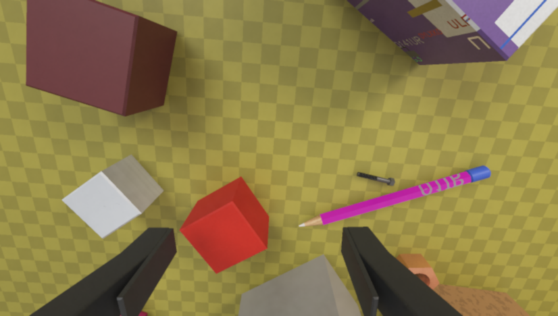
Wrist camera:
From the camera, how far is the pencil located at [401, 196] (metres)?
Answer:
Close to 0.153 metres.
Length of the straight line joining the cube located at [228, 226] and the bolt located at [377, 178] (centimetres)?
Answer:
My estimate is 9.2 centimetres.
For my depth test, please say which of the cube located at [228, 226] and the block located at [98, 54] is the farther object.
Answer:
Looks like the cube.
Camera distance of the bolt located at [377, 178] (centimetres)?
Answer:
The depth is 15.3 centimetres.
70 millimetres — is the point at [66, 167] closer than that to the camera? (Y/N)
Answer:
N
